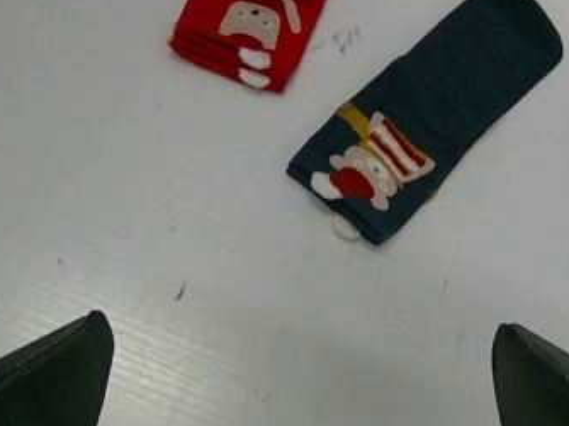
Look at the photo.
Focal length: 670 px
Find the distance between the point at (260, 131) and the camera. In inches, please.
17.3 inches

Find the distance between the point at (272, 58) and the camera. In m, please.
0.448 metres

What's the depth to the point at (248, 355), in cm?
38.6 centimetres

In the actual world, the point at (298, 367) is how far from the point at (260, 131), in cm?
15.5 centimetres

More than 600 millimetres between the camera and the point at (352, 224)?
no

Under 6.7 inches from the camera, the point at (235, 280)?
no

